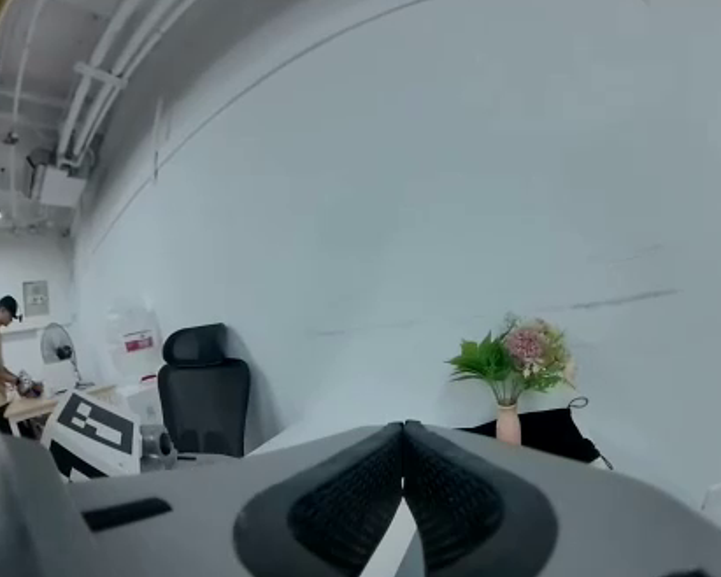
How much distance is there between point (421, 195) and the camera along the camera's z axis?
0.666 metres

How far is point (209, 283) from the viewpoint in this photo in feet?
3.726

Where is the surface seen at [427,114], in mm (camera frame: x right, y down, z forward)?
(171, -489, 650)

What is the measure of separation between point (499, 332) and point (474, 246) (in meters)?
0.220

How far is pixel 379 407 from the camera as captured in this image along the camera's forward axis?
741 mm

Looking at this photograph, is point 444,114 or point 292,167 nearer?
point 444,114

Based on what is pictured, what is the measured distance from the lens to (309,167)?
848mm

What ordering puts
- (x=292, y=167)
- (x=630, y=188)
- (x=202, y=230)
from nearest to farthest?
(x=630, y=188) < (x=292, y=167) < (x=202, y=230)

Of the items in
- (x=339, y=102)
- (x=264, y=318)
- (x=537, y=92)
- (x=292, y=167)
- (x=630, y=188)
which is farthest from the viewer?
(x=264, y=318)

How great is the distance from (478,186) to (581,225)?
0.882ft

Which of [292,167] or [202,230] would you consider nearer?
[292,167]

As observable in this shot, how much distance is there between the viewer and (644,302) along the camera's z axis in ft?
1.313

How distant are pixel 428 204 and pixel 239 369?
87.5 cm

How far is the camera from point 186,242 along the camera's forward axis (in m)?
1.242

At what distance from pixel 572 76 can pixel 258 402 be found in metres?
1.497

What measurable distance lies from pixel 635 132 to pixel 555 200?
301 millimetres

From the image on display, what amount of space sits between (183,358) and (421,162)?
117.8cm

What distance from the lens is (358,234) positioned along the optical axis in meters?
0.760

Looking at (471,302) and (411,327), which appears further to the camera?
(411,327)

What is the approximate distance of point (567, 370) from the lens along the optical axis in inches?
14.99

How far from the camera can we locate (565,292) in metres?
0.499

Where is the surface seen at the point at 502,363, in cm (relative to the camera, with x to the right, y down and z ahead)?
(28.2, 15.4, 47.2)

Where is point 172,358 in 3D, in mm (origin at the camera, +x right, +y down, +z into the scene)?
(-821, 295, 1046)
